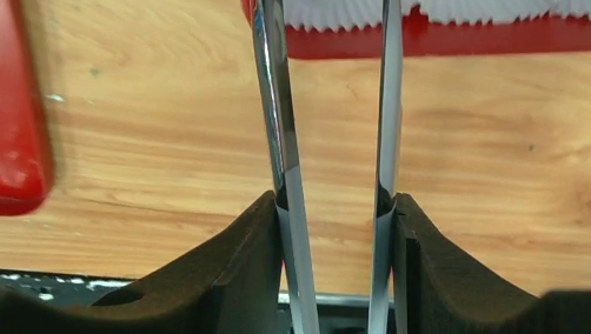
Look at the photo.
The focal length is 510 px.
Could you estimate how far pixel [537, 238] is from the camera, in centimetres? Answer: Its depth is about 33.4 cm.
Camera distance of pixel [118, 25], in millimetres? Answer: 233 mm, roughly.
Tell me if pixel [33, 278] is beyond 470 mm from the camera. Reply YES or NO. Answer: NO
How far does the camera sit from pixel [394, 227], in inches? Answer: Pixel [394, 227] sits about 5.3 in away.
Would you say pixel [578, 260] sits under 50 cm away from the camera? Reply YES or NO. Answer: YES
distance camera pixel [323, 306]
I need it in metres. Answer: It's roughly 0.380 m from the lens.
